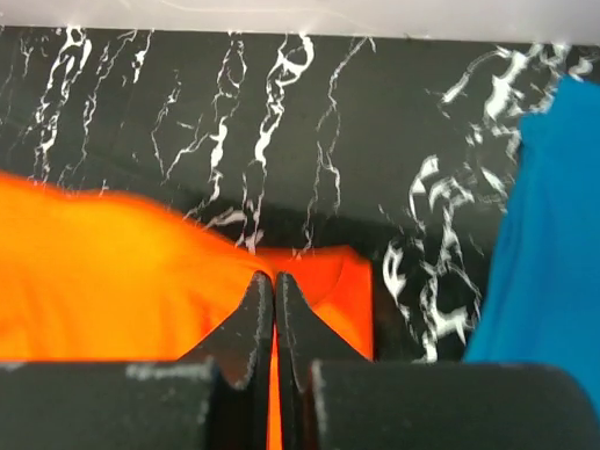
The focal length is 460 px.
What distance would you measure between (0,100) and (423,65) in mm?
379

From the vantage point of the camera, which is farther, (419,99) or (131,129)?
(131,129)

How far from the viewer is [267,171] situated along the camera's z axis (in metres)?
0.289

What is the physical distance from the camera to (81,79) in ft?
1.215

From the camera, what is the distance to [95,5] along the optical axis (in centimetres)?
33.4

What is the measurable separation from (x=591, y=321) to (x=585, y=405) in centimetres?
19.1

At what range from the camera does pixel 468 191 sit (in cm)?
24.3

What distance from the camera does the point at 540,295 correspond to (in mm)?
202

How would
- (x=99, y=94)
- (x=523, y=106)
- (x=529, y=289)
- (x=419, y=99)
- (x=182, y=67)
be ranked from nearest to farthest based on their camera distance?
(x=529, y=289), (x=523, y=106), (x=419, y=99), (x=182, y=67), (x=99, y=94)

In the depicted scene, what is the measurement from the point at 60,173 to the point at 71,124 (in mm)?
42

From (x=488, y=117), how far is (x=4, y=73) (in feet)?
1.392

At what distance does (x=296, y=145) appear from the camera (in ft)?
0.935

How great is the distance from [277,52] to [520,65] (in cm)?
14.8

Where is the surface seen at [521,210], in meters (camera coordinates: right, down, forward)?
(0.101, -0.007, 0.211)

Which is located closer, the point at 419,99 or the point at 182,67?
the point at 419,99

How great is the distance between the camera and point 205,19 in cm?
31.3

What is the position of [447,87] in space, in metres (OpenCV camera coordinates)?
(0.082, -0.077, 0.257)

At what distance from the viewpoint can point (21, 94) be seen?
397 millimetres

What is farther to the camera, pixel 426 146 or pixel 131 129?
pixel 131 129

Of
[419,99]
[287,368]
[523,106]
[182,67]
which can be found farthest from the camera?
[182,67]

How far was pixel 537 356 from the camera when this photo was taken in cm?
19.8

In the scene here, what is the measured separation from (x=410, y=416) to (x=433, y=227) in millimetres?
223

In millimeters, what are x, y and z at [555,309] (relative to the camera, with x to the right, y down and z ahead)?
(109, 36, 199)
